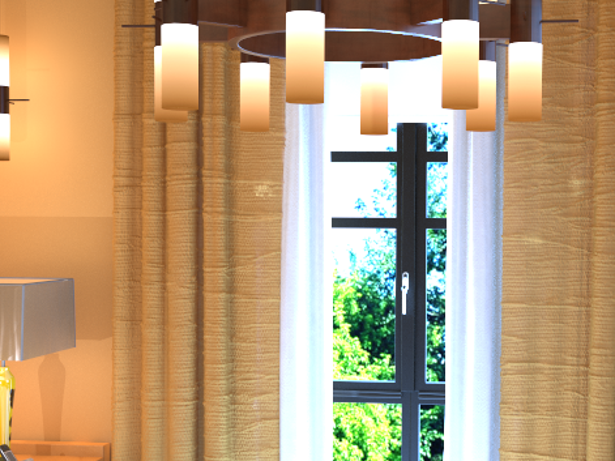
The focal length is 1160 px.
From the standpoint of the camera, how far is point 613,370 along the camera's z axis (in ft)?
15.0

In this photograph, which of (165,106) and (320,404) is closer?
(165,106)

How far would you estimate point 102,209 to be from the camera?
17.3 feet

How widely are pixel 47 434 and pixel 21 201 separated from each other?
3.44 feet

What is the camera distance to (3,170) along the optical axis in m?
5.37

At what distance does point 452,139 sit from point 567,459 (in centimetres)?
142

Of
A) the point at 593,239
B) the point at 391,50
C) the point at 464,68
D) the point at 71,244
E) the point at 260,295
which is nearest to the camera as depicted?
the point at 464,68

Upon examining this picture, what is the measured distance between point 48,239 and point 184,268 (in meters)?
0.74

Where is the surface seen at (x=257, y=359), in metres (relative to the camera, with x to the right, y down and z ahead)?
(-0.21, 0.55, 4.98)

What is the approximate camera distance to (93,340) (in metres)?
5.29

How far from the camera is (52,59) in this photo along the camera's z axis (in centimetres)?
532

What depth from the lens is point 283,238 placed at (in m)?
4.94

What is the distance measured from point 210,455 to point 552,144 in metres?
1.94

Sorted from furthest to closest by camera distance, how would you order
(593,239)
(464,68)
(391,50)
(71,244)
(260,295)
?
1. (71,244)
2. (260,295)
3. (593,239)
4. (391,50)
5. (464,68)

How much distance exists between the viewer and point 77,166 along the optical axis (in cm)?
530

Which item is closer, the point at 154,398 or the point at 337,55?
the point at 337,55

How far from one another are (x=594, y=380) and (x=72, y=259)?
7.75 feet

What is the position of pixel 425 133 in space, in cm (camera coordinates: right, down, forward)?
(53, -44, 521)

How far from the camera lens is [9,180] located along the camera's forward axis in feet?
17.6

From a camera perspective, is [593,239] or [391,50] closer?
[391,50]

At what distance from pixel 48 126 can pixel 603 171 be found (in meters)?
2.46

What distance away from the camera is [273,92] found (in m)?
4.94

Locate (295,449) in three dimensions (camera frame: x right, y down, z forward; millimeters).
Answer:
(-48, 930, 4917)
